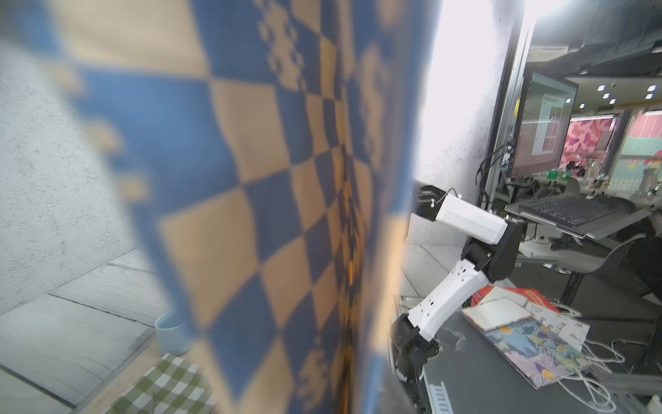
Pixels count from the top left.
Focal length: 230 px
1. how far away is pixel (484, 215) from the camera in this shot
Roughly 45.3 cm.
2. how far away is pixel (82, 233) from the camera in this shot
Roughly 54.4 cm.
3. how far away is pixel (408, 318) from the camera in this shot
Roughly 55.8 cm.
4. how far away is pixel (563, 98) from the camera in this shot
Roughly 59.7 cm.
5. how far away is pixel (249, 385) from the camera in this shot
Roughly 5.2 cm.
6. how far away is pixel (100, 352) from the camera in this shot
Roughly 53.6 cm.
